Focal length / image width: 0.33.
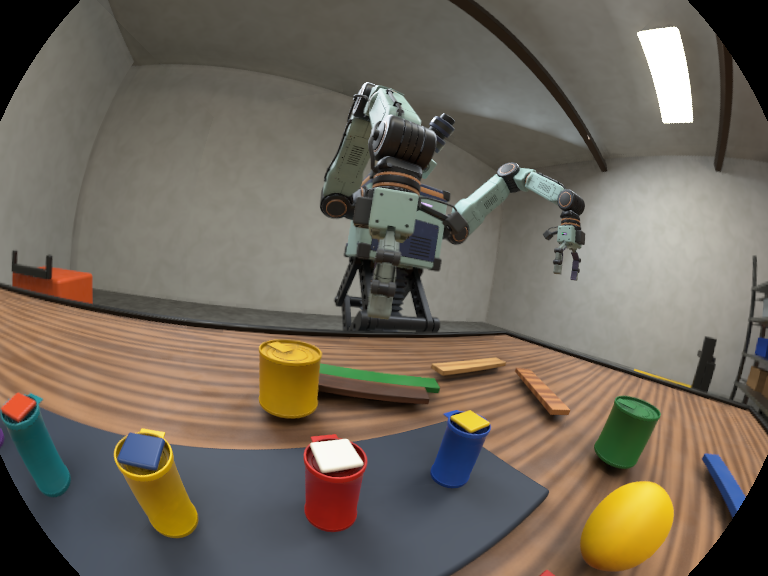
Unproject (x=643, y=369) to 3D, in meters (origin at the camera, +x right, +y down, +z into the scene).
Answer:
(5.058, 1.588, 2.842)

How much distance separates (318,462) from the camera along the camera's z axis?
8.8 cm

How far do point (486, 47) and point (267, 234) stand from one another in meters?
4.639

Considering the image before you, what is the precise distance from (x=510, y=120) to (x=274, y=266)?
5.419m

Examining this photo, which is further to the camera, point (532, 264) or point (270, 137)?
point (532, 264)

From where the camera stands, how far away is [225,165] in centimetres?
335.3

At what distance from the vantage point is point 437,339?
61.6 centimetres

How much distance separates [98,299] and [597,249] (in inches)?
363.79

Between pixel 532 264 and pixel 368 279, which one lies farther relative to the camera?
pixel 532 264

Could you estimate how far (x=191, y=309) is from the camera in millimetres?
3029

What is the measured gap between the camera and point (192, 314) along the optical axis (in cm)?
282.6

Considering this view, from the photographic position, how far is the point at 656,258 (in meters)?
2.819

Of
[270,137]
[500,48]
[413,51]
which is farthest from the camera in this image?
[270,137]

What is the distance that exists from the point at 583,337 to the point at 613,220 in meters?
2.653

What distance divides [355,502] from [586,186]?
678.6cm

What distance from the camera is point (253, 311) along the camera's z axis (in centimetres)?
379.5

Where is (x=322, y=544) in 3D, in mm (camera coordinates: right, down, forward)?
(-31, 128, 76)

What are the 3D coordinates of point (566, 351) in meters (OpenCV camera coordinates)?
(0.532, 0.185, 0.586)

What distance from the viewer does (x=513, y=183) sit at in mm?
810

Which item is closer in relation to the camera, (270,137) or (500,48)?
(500,48)

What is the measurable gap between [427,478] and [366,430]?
84 millimetres

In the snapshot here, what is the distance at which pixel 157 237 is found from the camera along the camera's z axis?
9.693 feet

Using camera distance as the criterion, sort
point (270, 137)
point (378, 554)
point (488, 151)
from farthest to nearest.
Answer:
1. point (488, 151)
2. point (270, 137)
3. point (378, 554)
